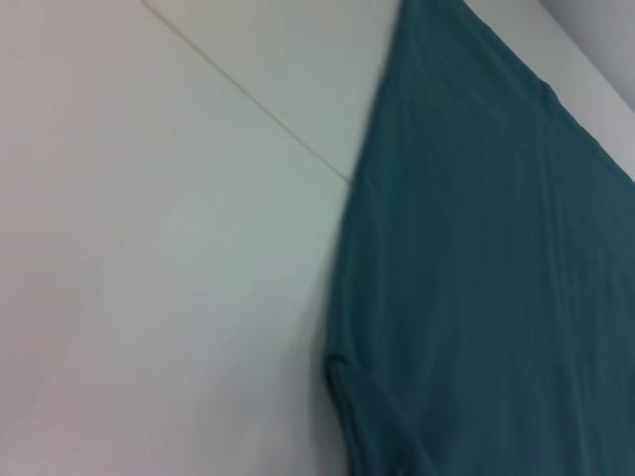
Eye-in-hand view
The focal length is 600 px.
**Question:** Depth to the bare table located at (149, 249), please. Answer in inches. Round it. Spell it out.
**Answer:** eight inches

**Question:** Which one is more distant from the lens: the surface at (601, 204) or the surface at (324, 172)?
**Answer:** the surface at (601, 204)

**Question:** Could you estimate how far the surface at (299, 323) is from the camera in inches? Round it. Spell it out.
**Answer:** nine inches

